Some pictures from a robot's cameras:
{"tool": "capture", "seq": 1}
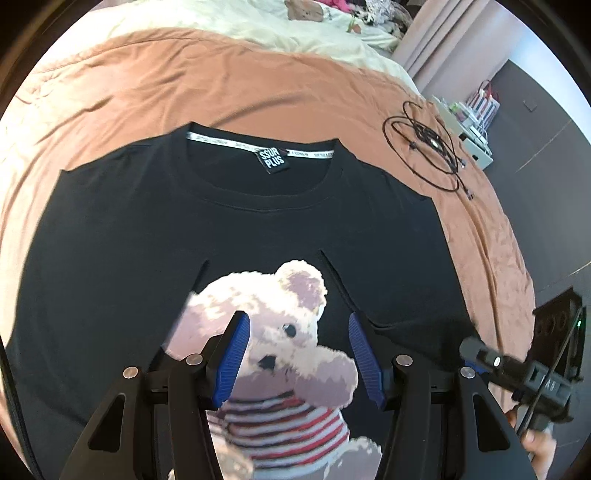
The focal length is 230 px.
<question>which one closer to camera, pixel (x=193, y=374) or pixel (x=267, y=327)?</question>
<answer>The closer one is pixel (x=193, y=374).</answer>
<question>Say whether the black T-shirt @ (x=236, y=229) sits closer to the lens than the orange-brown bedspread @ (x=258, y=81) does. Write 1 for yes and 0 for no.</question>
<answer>1</answer>
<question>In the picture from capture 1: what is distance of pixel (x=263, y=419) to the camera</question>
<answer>The depth is 130mm.</answer>
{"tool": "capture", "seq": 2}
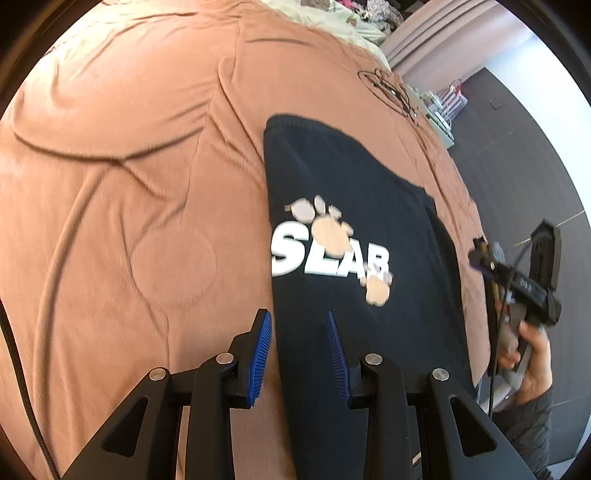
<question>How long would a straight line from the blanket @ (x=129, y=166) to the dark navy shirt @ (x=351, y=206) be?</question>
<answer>184mm</answer>
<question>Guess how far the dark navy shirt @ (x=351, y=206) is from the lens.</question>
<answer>Roughly 194mm from the viewpoint.</answer>
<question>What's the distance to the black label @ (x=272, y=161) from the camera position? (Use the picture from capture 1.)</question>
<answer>I'd say 232mm.</answer>
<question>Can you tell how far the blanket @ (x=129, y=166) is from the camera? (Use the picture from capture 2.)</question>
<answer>120mm from the camera.</answer>
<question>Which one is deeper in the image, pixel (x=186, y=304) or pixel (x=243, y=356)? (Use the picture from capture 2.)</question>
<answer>That would be pixel (x=186, y=304).</answer>
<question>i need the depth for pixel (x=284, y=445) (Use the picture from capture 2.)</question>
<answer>About 112mm.</answer>
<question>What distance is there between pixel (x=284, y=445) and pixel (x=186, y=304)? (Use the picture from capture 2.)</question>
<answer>About 113mm, straight-line.</answer>
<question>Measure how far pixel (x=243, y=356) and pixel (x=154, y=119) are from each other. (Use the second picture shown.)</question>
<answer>197mm or so.</answer>
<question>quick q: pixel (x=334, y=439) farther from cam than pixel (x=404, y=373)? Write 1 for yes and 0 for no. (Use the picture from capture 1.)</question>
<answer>1</answer>
